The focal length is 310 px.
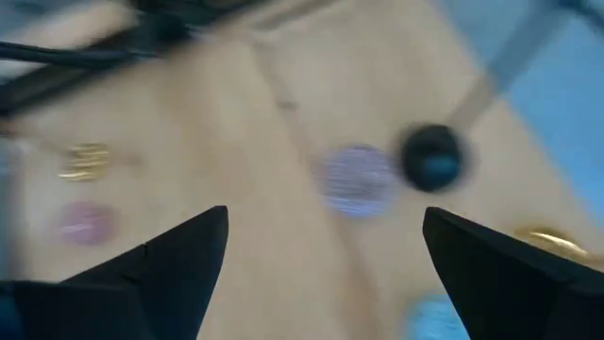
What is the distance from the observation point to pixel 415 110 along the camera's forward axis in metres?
0.308

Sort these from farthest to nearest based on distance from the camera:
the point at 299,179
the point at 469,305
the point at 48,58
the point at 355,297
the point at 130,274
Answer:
1. the point at 48,58
2. the point at 299,179
3. the point at 355,297
4. the point at 469,305
5. the point at 130,274

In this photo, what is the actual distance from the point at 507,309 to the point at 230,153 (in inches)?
17.56

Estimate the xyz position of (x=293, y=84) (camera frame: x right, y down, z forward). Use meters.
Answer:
(-0.007, -0.092, 0.334)

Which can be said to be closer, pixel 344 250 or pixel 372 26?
pixel 372 26

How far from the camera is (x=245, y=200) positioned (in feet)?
1.501

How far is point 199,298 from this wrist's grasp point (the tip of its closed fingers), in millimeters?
49

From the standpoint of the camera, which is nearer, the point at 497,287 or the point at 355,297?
the point at 497,287

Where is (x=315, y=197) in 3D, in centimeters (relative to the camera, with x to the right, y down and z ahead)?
(2.2, 4.1, 44.7)

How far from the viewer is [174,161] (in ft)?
1.609

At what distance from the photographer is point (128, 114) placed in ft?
1.733

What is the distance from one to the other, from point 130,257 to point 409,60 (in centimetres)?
32.9

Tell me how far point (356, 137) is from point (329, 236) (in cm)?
17.5

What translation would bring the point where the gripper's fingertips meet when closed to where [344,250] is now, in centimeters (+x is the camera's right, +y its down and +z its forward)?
(5.0, 9.3, 31.1)

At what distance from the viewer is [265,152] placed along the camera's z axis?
0.477 m

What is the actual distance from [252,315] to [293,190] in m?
0.179

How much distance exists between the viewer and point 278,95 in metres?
0.504

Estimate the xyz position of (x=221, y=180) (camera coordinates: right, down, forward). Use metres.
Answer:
(-0.122, 0.017, 0.471)

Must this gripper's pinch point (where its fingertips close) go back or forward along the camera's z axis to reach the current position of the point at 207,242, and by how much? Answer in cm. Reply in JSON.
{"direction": "back", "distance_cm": 2.2}

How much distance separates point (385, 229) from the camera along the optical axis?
27.9 cm

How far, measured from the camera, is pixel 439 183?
0.906 feet

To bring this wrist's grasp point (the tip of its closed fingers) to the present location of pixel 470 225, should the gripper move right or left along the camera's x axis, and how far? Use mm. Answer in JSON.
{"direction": "right", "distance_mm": 39}

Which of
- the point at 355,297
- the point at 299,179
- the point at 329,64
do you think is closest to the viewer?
the point at 329,64

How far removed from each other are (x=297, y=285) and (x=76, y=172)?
409 mm

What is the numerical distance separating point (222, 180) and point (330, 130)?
226 millimetres

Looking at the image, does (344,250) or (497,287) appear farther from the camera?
(344,250)

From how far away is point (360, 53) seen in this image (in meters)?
0.336
